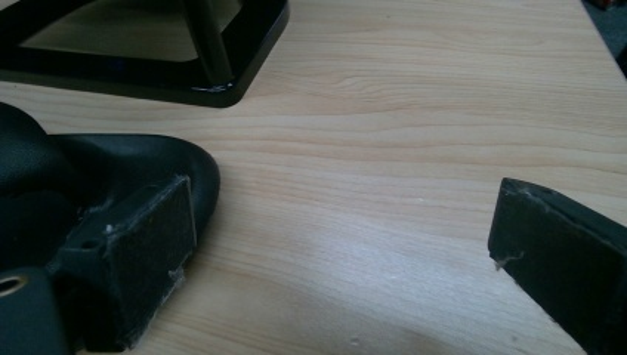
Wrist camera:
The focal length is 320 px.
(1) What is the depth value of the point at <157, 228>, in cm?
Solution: Roughly 7.3 cm from the viewpoint.
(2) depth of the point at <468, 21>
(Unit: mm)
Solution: Maybe 262 mm.
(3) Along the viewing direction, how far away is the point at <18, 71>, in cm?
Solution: The depth is 23.4 cm.
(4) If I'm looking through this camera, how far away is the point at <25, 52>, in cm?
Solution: Looks like 24.4 cm.
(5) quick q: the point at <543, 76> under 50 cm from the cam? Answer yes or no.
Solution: Yes
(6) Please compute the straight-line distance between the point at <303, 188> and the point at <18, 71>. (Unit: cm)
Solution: It comes to 23.7 cm.
